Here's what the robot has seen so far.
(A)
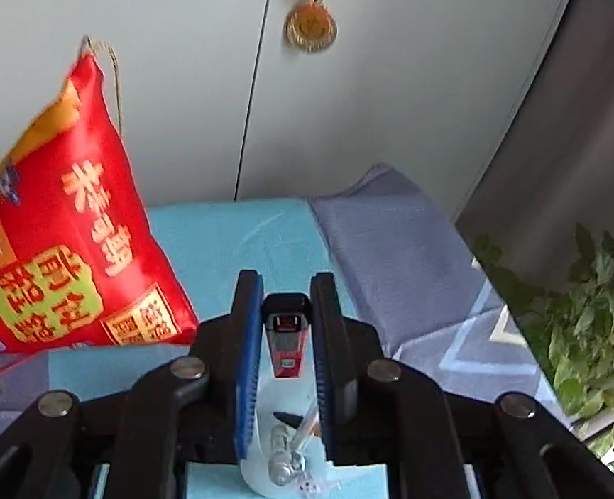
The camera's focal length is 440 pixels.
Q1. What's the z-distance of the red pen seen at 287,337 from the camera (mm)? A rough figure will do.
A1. Approximately 126 mm

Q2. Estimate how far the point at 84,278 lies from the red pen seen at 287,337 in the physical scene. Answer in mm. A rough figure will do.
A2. Approximately 154 mm

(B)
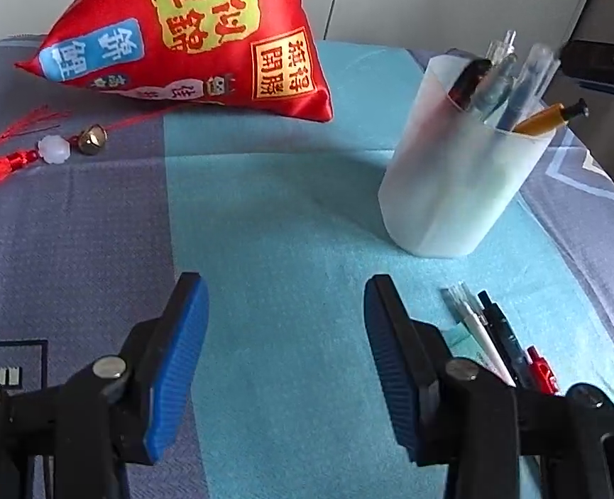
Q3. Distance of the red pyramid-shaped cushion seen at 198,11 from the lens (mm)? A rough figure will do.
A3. Approximately 206 mm

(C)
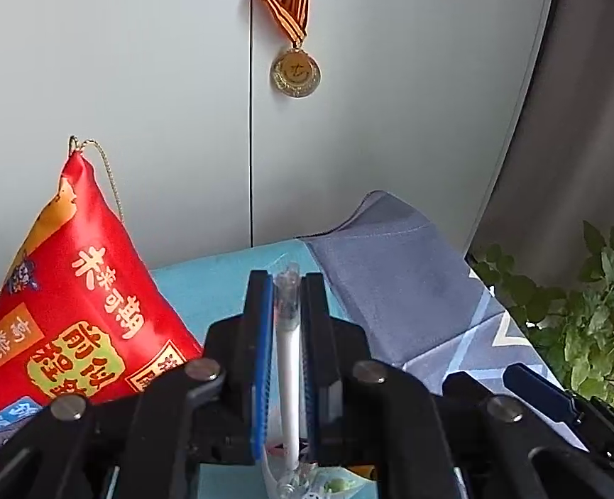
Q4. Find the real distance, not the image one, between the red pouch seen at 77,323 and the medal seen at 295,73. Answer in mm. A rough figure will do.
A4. Approximately 418 mm

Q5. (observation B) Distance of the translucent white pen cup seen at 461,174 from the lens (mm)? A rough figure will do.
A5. Approximately 198 mm

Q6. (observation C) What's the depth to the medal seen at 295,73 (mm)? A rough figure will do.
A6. Approximately 532 mm

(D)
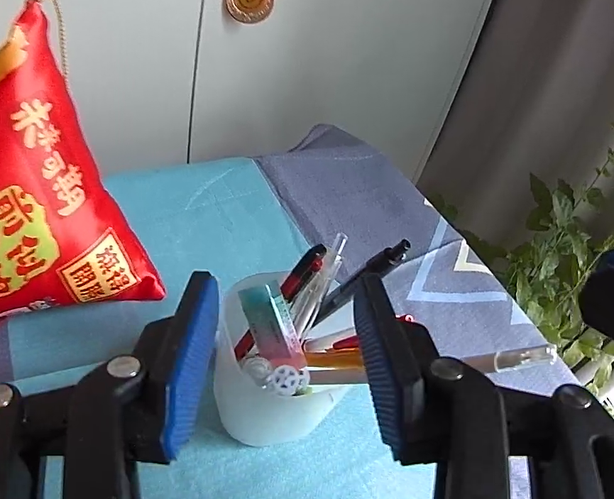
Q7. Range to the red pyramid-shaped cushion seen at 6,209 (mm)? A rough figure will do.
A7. Approximately 192 mm

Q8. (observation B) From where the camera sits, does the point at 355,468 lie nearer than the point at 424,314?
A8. Yep

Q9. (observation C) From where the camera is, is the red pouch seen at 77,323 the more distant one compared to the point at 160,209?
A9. Nope

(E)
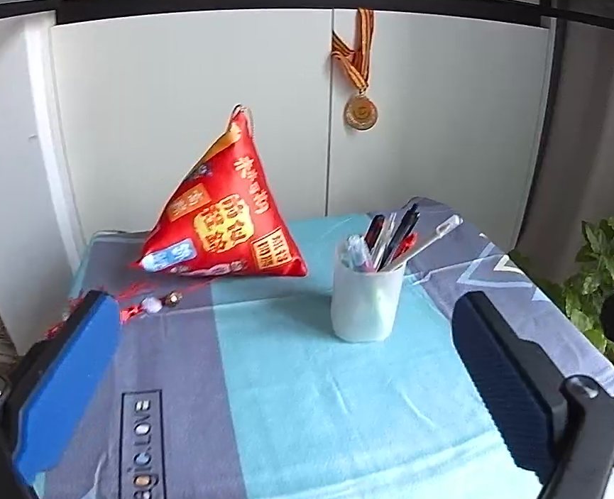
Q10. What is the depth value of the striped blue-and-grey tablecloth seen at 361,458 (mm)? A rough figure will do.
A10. Approximately 336 mm

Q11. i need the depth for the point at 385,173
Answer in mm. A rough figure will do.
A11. Approximately 899 mm

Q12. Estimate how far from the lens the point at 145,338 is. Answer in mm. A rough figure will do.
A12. Approximately 442 mm

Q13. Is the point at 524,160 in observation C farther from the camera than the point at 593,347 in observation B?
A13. Yep

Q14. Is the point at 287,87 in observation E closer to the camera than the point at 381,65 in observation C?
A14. Nope

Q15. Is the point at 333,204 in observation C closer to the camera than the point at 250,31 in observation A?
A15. Nope

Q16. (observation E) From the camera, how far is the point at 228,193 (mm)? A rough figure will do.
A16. Approximately 485 mm

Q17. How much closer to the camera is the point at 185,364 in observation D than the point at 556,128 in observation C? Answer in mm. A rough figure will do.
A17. 655 mm

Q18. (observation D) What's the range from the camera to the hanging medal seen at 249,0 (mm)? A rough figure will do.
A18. Approximately 478 mm

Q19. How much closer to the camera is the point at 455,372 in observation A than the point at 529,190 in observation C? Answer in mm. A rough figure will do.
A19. 511 mm

